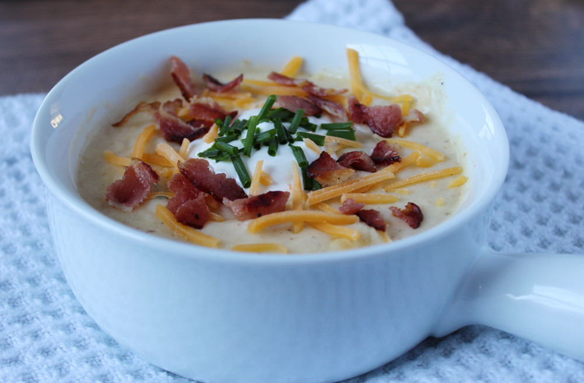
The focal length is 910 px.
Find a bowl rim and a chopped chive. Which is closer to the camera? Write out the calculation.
Bowl rim: pixel (265, 257), depth ≈ 19.4 cm
Chopped chive: pixel (250, 135), depth ≈ 25.4 cm
Comparison: 19.4 < 25.4
Closer to the camera: bowl rim
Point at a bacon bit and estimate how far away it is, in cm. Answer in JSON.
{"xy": [304, 85], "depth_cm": 30.0}
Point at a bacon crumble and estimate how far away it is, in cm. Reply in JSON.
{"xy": [211, 180], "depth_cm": 24.2}
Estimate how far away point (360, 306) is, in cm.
20.7
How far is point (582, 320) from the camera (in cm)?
21.5
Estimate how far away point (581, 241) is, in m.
0.267
